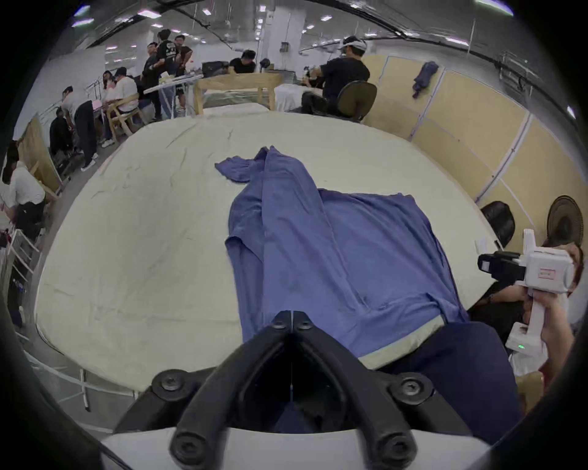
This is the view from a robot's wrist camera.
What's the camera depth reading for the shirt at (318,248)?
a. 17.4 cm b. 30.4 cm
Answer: b
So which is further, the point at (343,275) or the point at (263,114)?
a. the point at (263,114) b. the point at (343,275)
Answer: a
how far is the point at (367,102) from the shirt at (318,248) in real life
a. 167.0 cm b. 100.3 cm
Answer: a
